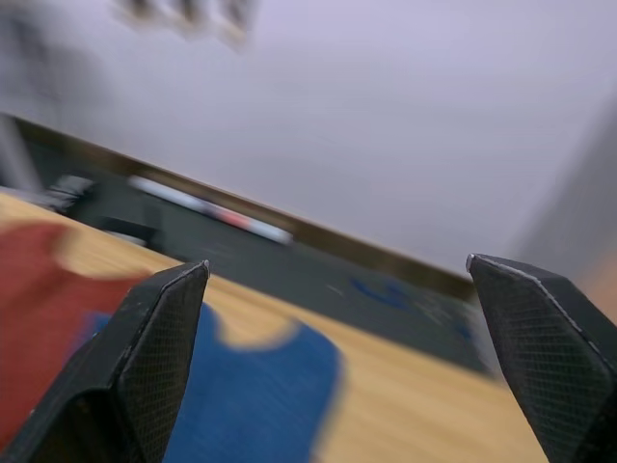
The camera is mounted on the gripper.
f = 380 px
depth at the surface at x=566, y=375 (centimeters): 6.4
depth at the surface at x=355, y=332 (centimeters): 30.4
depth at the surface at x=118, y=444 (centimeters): 6.1
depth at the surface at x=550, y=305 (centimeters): 6.8
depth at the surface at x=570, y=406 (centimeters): 6.3
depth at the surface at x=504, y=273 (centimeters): 8.6
